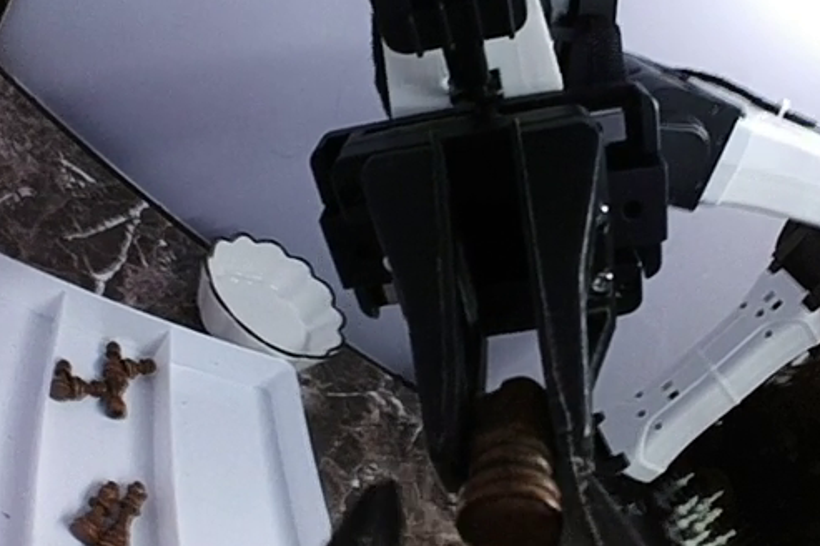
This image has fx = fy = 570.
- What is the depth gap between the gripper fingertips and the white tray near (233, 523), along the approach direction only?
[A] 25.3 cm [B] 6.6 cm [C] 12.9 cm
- C
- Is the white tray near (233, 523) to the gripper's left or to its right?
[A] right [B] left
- B
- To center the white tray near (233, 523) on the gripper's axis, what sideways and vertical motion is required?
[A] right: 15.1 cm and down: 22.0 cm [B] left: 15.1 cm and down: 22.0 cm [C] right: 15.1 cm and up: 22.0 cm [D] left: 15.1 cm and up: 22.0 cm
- B
